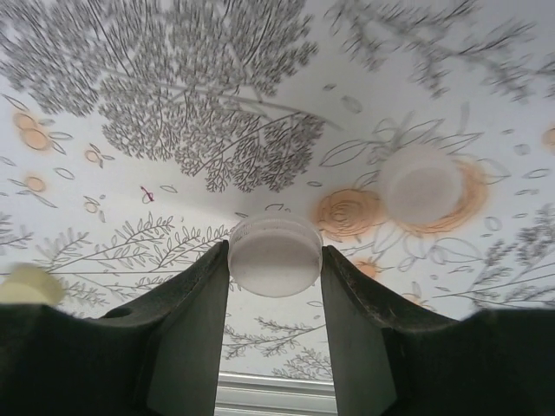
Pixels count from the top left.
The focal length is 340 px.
Width-wise, the white cap at pixel (274, 256) comes in at 3.7 cm.
The distance from the white cap at pixel (274, 256) to the pale yellow cap at pixel (26, 285) is 14.5 cm.
The distance from the camera to the white cap at pixel (274, 256) is 13.6 cm.
